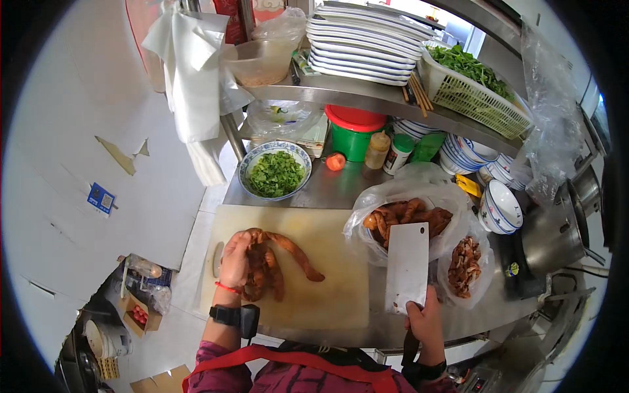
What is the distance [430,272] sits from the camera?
1.495ft

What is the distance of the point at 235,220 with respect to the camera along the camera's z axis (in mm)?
546

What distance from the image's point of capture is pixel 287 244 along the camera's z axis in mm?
505

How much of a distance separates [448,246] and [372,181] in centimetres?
35.9

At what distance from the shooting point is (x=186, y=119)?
0.301 meters

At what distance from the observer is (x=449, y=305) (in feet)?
1.322

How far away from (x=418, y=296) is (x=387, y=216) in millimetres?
196

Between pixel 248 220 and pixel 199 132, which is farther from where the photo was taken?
pixel 248 220

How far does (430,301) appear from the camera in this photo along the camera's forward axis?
11.22 inches

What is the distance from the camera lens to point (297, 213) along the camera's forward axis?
564 mm

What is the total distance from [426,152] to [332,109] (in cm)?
32.5

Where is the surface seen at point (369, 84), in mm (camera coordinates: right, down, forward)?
(139, -276, 396)

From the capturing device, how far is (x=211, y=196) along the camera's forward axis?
1456 mm

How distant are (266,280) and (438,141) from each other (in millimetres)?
657

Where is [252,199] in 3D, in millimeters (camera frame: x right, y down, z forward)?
(-182, -10, 619)

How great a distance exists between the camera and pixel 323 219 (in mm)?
552

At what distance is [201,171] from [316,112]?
0.406 metres

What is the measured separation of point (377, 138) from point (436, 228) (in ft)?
0.899

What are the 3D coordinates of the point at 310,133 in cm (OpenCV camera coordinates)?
(0.0, -23.4, 65.3)

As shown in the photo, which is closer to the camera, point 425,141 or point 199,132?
point 199,132
